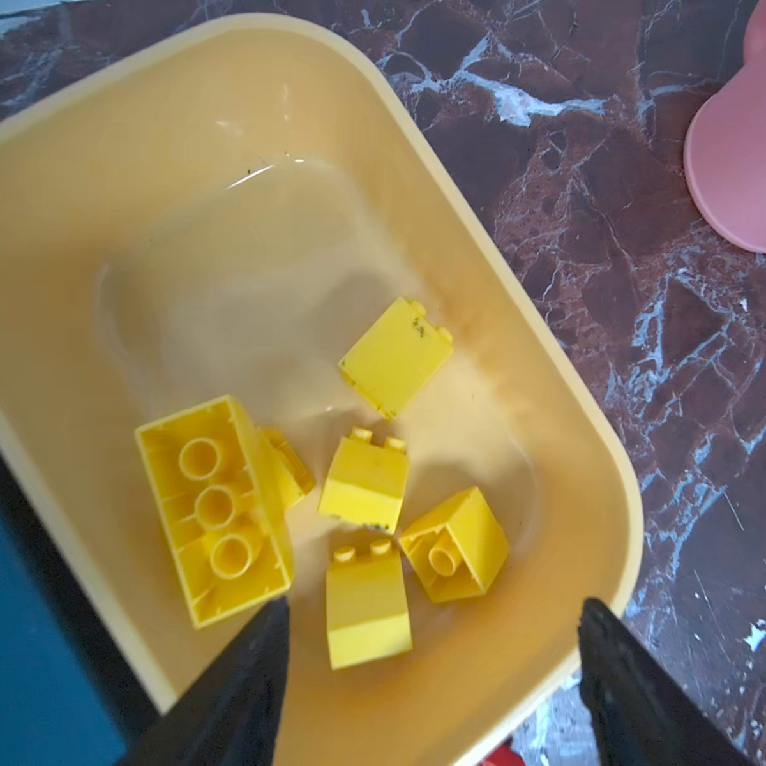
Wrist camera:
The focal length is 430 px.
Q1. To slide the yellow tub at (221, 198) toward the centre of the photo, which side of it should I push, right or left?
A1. left

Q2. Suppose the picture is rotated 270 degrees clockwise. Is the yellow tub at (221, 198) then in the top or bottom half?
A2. bottom

